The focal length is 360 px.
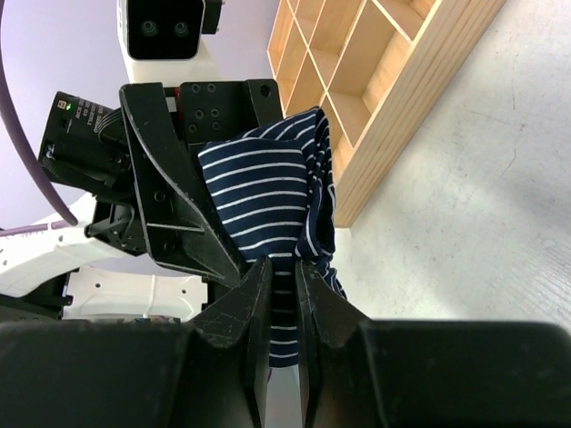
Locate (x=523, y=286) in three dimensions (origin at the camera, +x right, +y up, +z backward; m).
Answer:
(0.153, -0.047, -0.228)

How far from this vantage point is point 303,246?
14.5 cm

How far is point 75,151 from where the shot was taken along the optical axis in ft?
0.819

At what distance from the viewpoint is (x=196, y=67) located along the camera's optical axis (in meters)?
0.223

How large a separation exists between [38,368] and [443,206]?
310 millimetres

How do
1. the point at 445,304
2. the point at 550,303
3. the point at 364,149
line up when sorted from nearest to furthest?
the point at 550,303
the point at 445,304
the point at 364,149

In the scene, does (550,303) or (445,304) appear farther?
(445,304)

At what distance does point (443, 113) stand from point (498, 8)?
0.083 meters

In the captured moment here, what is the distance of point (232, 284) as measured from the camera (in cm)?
15.9

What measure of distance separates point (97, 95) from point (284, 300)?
70.6 centimetres

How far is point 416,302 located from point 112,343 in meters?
0.325

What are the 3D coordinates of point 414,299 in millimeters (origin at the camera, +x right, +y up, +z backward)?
(116, -77, -323)

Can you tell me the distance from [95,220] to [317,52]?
0.352 meters

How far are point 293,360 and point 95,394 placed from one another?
12.6cm

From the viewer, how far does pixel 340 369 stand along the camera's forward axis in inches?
1.83

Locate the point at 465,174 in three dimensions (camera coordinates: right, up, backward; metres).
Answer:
(0.142, 0.032, -0.280)

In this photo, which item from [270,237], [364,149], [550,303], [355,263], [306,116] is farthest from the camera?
[355,263]

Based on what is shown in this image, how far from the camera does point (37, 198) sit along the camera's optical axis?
2.365 ft

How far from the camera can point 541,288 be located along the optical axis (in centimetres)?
21.7

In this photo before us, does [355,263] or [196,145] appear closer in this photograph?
[196,145]

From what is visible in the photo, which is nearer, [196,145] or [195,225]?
[195,225]

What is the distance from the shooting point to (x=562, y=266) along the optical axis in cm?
20.7

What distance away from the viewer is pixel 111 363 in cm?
3.1
